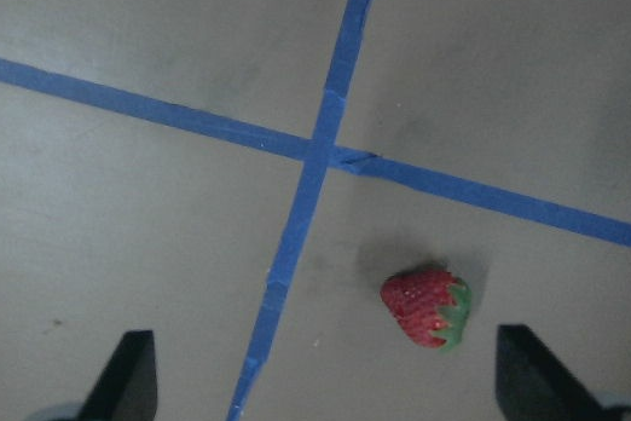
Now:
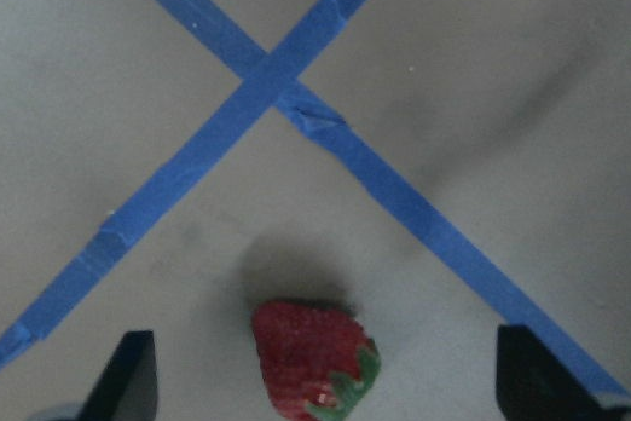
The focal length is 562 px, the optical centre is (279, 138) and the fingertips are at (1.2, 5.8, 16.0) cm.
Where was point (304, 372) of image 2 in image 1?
[420, 314]
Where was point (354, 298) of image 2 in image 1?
[439, 254]
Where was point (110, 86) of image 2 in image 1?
[233, 200]
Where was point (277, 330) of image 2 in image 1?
[396, 297]
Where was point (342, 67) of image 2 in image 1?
[357, 124]
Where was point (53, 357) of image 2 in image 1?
[278, 370]
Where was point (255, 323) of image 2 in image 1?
[383, 298]
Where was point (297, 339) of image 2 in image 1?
[409, 296]
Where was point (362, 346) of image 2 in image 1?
[449, 284]
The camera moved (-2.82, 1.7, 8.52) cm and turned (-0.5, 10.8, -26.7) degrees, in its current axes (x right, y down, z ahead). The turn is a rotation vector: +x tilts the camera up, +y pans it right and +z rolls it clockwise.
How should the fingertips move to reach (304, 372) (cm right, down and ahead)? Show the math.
Match in image 1: (420, 314)
Lens distortion: small
Without the rotation = (420, 314) rotated by (0.5, -10.8, 26.7) degrees = (224, 326)
Shift in x = 224 - 304 = -80 px
Pixels from centre = 224 - 279 = -55 px
Depth = (focal length · move right - pixels from centre · move ahead) / shift = (562 · (-2.82) - (-55) · 8.52) / (-80) = (-1584.84 - (-468.6)) / (-80) = -1116.24 / (-80) = 14.0 cm
Right of the camera = (x - centre x) · depth / focal length = (304 - 279) · 14.0 / 562 = 0.6 cm
Down from the camera = (y - centre y) · depth / focal length = (372 - 138) · 14.0 / 562 = 5.8 cm
Offset = (right, down, depth) - fingertips = (0.6, 5.8, 14.0) - (1.2, 5.8, 16.0) = (-0.6, 0.0, -2.0) cm
Between the fingers? yes
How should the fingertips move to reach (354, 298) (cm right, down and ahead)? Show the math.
Match in image 1: (439, 254)
Lens distortion: small
Without the rotation = (439, 254) rotated by (0.5, -10.8, 26.7) degrees = (267, 280)
Shift in x = 267 - 354 = -87 px
Pixels from centre = 267 - 279 = -12 px
Depth = (focal length · move right - pixels from centre · move ahead) / shift = (562 · (-2.82) - (-12) · 8.52) / (-87) = (-1584.84 - (-102.24)) / (-87) = -1482.6 / (-87) = 17.0 cm
Right of the camera = (x - centre x) · depth / focal length = (354 - 279) · 17.0 / 562 = 2.3 cm
Down from the camera = (y - centre y) · depth / focal length = (298 - 138) · 17.0 / 562 = 4.8 cm
Offset = (right, down, depth) - fingertips = (2.3, 4.8, 17.0) - (1.2, 5.8, 16.0) = (1.1, -1.0, 1.0) cm
Between the fingers? maybe
